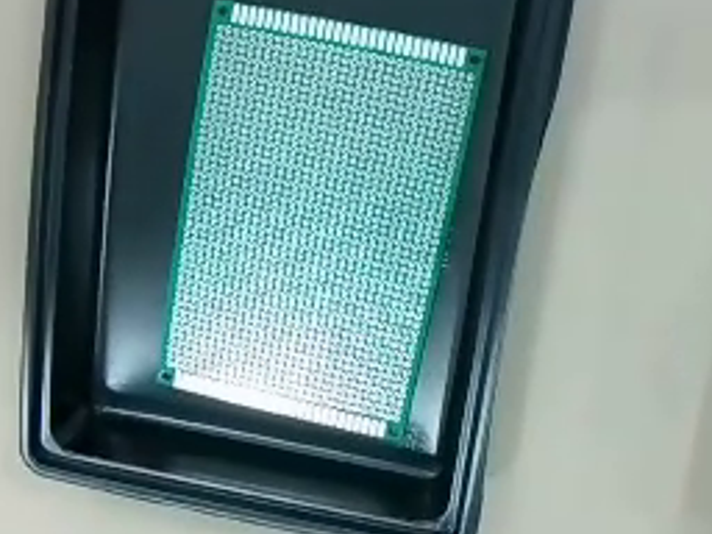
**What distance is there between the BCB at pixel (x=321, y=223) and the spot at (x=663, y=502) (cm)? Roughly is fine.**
14

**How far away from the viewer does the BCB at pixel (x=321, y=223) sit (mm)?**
290

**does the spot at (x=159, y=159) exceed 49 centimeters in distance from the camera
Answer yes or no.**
no

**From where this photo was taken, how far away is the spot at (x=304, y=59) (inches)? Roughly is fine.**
11

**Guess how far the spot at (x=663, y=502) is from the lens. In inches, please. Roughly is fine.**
11

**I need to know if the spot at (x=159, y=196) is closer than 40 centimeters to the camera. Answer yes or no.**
yes

